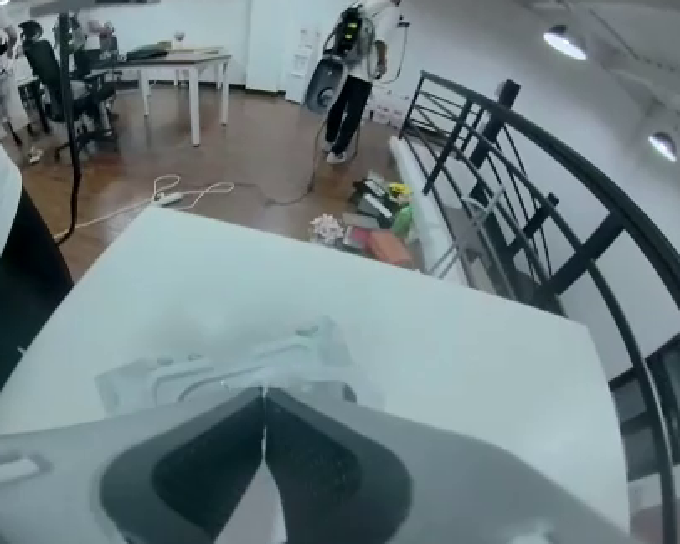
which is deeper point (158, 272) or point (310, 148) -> Point (310, 148)
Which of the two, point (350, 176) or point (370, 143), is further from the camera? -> Point (370, 143)
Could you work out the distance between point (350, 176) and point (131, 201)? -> 1.86 meters
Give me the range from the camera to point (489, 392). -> 0.26 meters
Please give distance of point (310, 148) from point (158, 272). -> 2.62 meters
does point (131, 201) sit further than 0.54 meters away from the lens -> Yes
